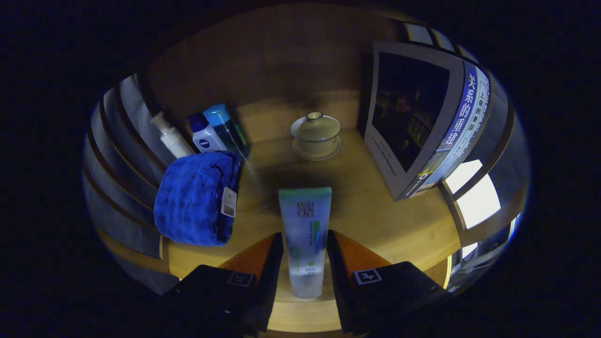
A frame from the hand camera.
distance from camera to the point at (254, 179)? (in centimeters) I'd say 32.9 cm.
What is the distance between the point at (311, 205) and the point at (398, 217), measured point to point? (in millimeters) approx 213 mm
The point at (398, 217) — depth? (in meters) 0.233 m or so.
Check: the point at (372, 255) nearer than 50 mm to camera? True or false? false
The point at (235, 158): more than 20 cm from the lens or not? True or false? true
